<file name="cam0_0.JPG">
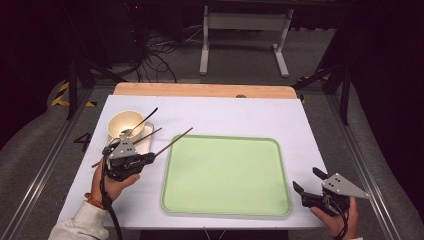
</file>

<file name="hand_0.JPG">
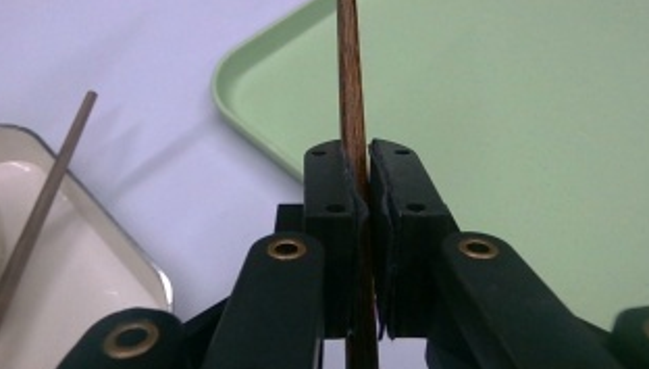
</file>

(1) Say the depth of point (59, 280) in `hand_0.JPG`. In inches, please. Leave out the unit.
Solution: 7.3
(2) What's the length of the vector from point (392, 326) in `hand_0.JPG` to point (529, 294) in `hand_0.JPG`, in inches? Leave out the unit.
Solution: 1.2
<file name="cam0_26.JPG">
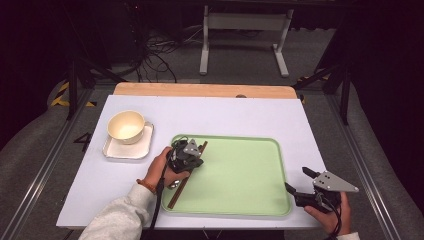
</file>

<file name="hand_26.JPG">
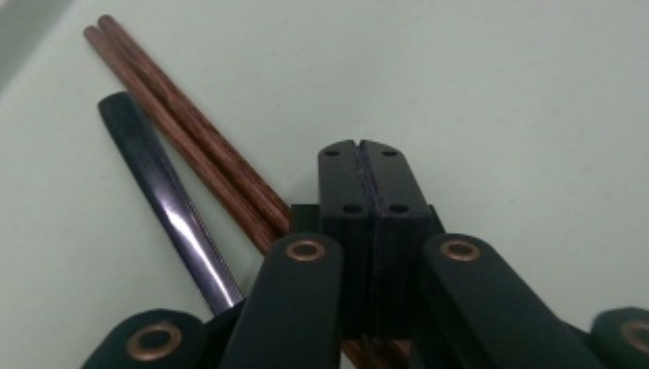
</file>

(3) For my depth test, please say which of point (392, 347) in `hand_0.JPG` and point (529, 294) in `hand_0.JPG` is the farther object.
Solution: point (392, 347) in `hand_0.JPG`
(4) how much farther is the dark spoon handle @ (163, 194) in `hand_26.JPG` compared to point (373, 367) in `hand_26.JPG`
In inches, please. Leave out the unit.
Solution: 1.1
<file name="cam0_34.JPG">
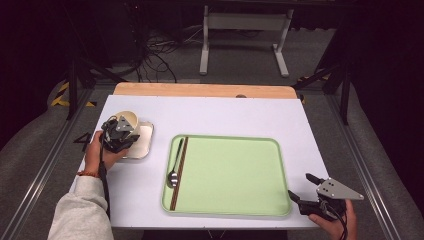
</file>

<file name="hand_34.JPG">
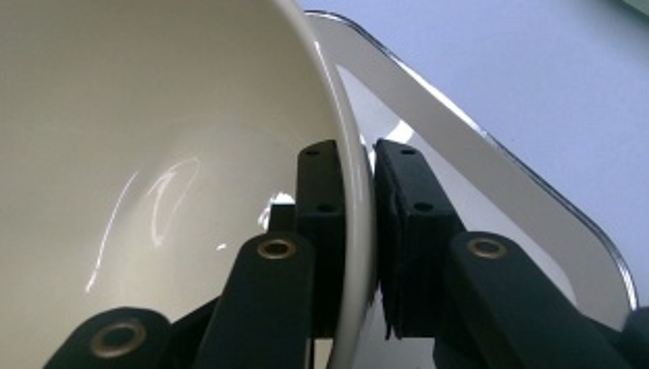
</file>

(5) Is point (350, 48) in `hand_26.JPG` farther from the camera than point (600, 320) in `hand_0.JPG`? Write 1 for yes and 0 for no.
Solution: 0
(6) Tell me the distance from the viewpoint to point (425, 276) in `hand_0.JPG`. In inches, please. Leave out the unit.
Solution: 3.3
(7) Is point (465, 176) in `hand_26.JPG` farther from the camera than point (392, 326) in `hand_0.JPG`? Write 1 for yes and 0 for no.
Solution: 1
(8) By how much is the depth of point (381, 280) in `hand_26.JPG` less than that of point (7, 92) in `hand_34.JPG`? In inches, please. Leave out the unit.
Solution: 2.7
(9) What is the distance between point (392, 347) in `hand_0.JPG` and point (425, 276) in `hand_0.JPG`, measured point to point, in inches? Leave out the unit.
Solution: 3.7
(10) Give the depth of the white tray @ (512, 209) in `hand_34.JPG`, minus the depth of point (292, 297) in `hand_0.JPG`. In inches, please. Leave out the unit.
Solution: 2.7
